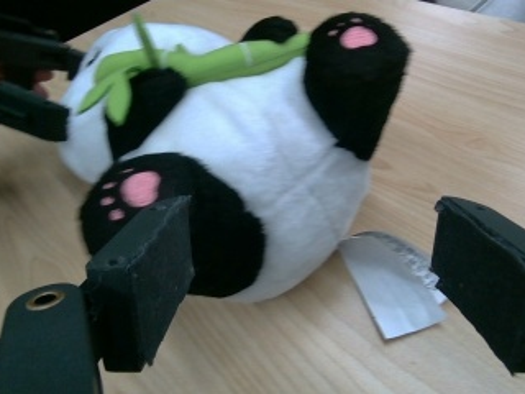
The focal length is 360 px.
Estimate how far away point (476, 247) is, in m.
0.082
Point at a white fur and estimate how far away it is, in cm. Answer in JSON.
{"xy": [243, 123], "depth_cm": 15.5}
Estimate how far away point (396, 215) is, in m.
0.236
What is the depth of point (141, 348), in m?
0.069
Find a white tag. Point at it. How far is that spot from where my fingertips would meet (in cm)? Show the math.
Where the fingertips would meet: pixel (310, 224), depth: about 11.2 cm
White tag: pixel (392, 276), depth: about 21.0 cm
Forward = object depth - fingertip depth = 21.0 - 11.2 = 9.8 cm
Right of the fingertips: about 5.6 cm
Down from the fingertips: about 3.8 cm
Straight-line distance = sqrt(forward^2 + right^2 + down^2) = sqrt(9.8^2 + 5.6^2 + 3.8^2) = 11.9 cm
